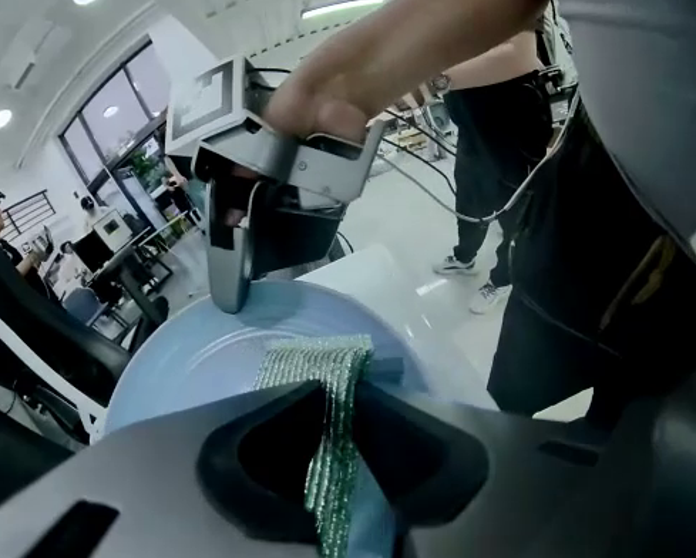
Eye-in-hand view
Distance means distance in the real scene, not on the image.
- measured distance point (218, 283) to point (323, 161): 11.6 cm
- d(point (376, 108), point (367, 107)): 0.9 cm
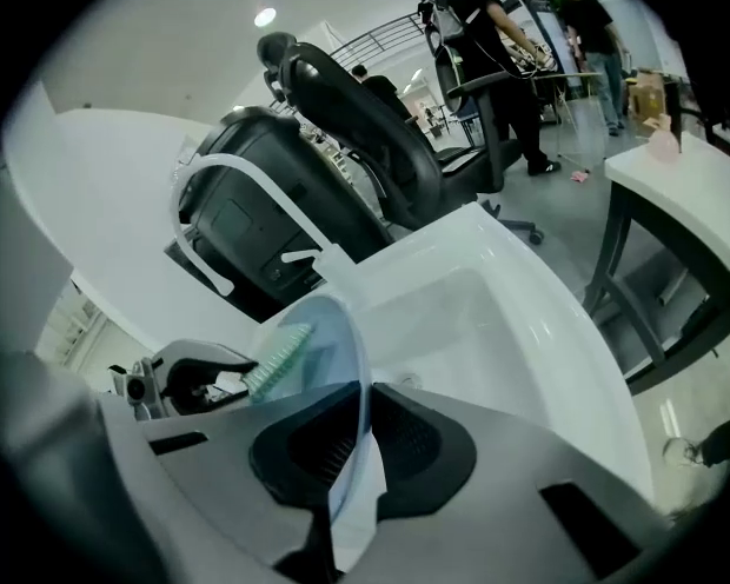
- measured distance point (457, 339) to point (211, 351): 35.7 cm
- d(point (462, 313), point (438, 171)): 40.5 cm
